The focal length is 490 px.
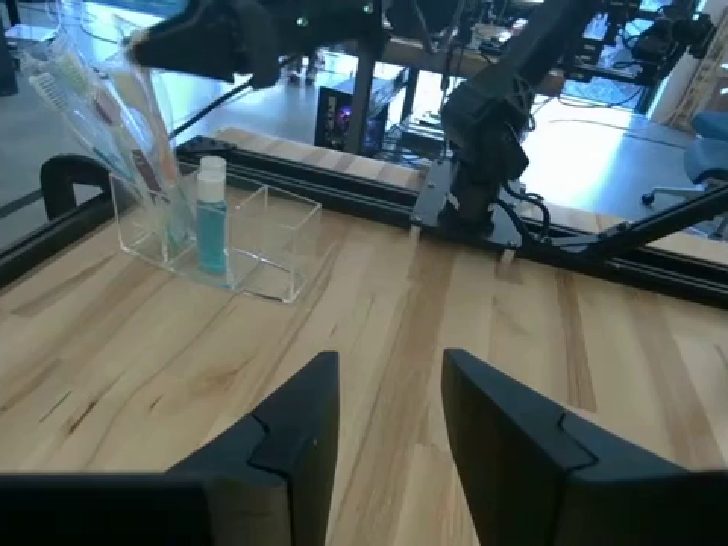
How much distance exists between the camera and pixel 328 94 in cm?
235.7

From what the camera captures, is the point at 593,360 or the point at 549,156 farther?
the point at 549,156

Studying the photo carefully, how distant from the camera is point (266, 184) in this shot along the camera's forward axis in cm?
60.2

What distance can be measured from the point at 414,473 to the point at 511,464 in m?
0.261

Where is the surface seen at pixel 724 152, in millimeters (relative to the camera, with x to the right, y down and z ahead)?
(1575, -527, 2174)

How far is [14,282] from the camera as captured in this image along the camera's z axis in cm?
40.5

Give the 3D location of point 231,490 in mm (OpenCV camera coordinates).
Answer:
(-10, 17, 37)

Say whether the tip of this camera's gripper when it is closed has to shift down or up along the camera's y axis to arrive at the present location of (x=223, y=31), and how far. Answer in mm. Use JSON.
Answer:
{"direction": "up", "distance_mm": 194}

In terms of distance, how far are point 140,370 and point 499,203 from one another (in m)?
0.418

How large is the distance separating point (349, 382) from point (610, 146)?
13.246ft

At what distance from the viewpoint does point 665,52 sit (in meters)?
1.520

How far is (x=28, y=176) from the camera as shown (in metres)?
2.204

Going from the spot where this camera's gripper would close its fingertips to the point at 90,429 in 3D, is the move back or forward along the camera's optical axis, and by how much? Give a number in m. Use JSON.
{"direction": "forward", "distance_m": 0.194}

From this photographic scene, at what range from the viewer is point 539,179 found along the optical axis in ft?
9.949

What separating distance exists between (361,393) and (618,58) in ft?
6.258

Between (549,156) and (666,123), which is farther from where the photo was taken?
(666,123)

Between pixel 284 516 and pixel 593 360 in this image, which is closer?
pixel 284 516

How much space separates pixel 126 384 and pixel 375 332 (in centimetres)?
19.7

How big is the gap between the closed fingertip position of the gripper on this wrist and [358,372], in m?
0.277

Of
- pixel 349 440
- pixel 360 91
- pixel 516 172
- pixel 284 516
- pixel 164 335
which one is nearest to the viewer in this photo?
pixel 284 516

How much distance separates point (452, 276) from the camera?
0.511m

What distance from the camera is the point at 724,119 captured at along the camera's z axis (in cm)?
248.9

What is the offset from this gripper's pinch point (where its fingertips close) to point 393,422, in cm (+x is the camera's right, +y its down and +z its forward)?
(1.4, 8.5, 23.5)

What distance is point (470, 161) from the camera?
1.742 ft

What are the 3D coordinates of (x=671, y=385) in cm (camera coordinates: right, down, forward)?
(26.0, 9.6, 41.9)

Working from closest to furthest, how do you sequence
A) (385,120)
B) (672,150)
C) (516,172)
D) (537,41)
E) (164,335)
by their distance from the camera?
1. (164,335)
2. (537,41)
3. (516,172)
4. (385,120)
5. (672,150)

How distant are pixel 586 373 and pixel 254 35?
1.217 ft
